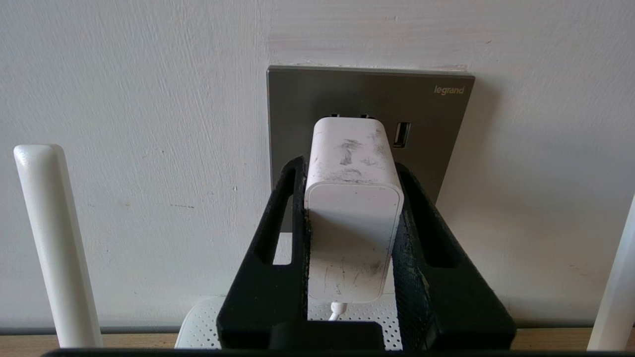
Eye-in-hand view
Which way should someone move the dark grey wall socket so it appears centred left-to-right in the photo, with the camera unchanged?
left
The dark grey wall socket remains still. In the picture, must the small white cube-shaped adapter travel down or up to get to it?
up
To get to the small white cube-shaped adapter, which way along the depth axis does the dark grey wall socket move, closer to the camera or farther from it?
closer
Is the small white cube-shaped adapter less than 0.7 inches in width? True or false?
false
